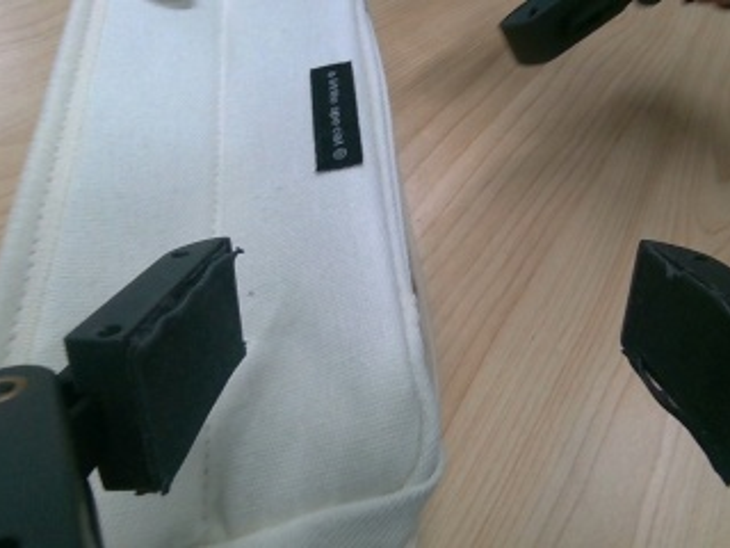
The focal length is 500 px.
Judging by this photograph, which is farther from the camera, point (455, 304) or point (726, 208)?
point (726, 208)

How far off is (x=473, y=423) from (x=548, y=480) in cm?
2.9

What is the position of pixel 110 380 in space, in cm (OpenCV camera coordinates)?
(-3.4, 1.4, 6.9)

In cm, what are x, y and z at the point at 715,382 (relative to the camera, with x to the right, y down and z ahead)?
(5.4, 1.7, 7.2)

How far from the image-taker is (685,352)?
0.08m

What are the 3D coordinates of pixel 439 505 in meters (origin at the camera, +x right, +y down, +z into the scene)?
(0.022, 0.068, 0.143)

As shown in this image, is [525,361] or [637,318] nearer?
[637,318]

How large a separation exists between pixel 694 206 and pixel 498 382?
0.475 feet

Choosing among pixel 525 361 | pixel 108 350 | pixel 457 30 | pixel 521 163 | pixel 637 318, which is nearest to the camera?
pixel 108 350

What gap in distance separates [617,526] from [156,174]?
0.19 m

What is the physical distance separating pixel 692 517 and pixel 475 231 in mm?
122

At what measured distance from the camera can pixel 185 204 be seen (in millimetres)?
168

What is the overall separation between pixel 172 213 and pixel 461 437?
0.12m

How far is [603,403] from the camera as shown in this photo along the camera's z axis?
0.17m

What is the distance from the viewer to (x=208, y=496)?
109 mm

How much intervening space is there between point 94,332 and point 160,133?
130 millimetres

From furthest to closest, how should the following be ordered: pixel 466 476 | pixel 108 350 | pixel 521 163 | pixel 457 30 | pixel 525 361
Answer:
1. pixel 457 30
2. pixel 521 163
3. pixel 525 361
4. pixel 466 476
5. pixel 108 350

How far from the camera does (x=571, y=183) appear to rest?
0.22 meters

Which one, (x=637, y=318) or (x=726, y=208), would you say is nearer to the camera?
(x=637, y=318)

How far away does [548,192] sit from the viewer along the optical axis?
0.700 feet

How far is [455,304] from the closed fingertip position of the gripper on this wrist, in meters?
0.07

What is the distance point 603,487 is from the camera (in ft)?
0.50

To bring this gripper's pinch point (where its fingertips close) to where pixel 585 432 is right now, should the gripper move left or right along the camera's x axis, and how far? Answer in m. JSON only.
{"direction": "right", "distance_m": 0.055}

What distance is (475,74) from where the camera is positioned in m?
0.25

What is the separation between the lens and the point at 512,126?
0.23m

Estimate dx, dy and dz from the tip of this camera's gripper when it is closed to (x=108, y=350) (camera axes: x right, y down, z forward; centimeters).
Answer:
(-5.2, 0.8, -4.3)

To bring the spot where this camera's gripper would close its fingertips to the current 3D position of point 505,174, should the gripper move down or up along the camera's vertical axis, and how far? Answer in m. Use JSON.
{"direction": "up", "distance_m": 0.046}
